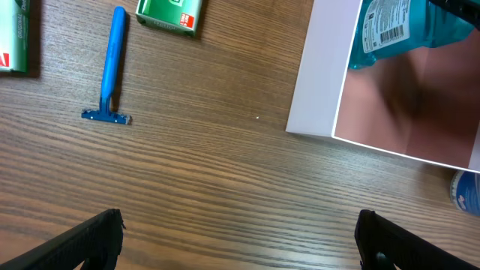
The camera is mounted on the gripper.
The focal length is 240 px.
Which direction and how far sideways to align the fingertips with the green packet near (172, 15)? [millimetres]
Left: 64 mm
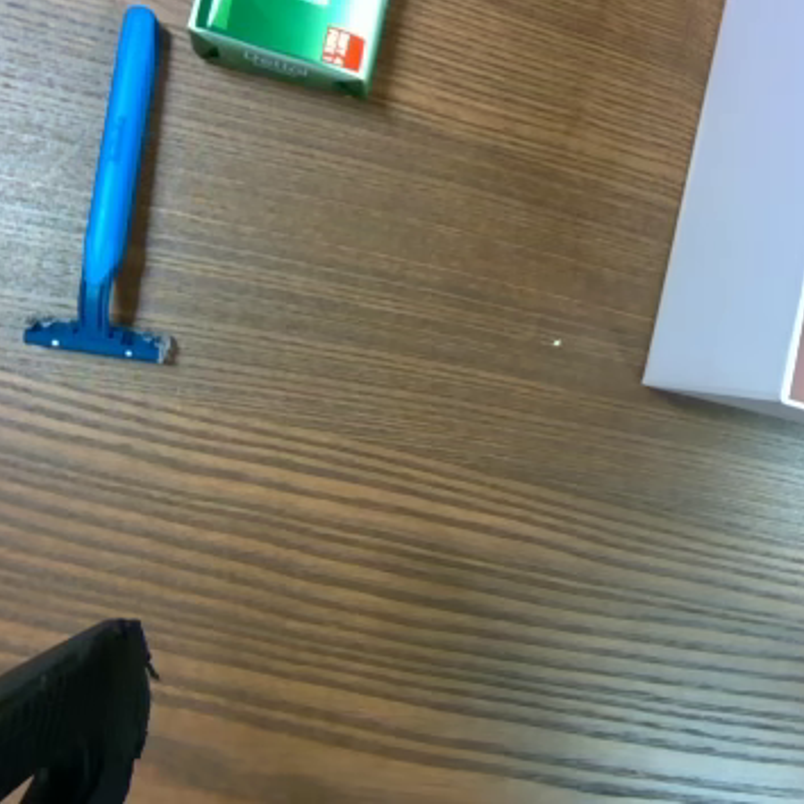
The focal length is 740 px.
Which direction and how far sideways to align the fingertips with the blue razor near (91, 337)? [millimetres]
Left: 134 mm
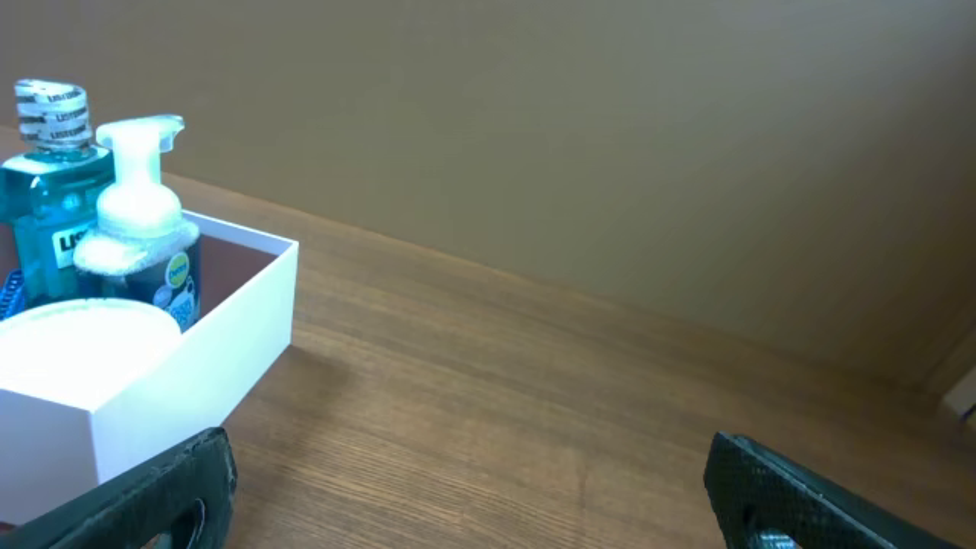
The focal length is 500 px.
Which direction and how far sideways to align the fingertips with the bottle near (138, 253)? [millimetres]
Left: 200 mm
